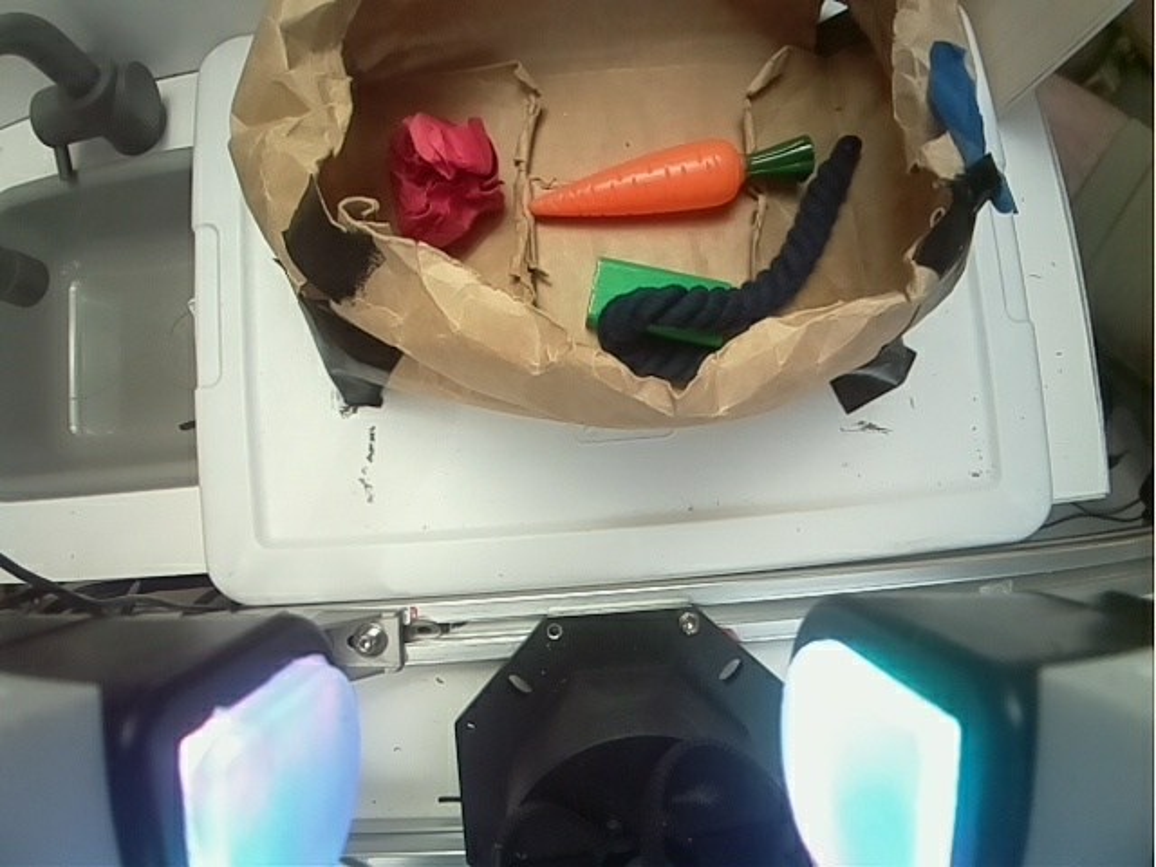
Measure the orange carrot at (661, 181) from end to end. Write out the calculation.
Actual size ≈ 9.7 cm
Endpoints: (532, 203), (744, 167)
Size in the image = √((744 - 532)² + (203 - 167)²) = 215 px
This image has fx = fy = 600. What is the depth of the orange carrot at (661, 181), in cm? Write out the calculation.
Distance from the camera = focal length × actual size / size in the image = 600 × 9.7 / 215 = 27.1 cm
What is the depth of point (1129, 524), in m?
0.283
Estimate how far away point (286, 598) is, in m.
0.277
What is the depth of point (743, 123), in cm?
28.8
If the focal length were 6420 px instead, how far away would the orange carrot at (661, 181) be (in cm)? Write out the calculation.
Distance from the camera = focal length × actual size / size in the image = 6420 × 9.7 / 215 = 289.6 cm
